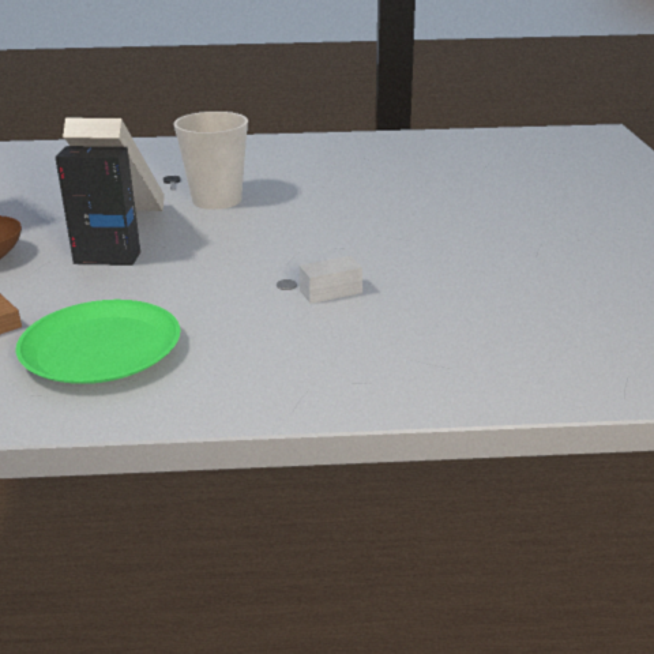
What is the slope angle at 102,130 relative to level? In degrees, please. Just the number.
46
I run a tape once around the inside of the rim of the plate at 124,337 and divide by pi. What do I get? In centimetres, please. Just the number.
13.0
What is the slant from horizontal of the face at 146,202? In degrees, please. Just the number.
45
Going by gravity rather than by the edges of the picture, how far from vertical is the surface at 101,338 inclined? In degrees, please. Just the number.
90
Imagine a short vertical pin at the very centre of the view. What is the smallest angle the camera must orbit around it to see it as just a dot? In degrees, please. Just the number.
60
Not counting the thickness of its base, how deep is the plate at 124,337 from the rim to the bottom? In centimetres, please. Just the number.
1.0
